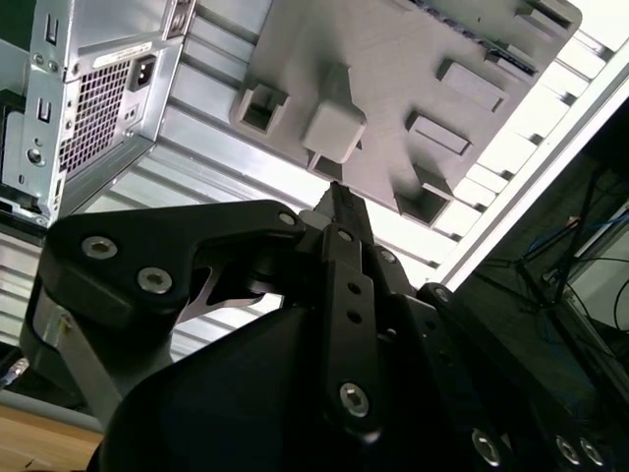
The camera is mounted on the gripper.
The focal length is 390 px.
- Tell me which of the square block and the matte grey moulded tray sits nearer to the lens.
= square block
- Edge to edge, how wide is the square block? Answer in inches.
= 1.0
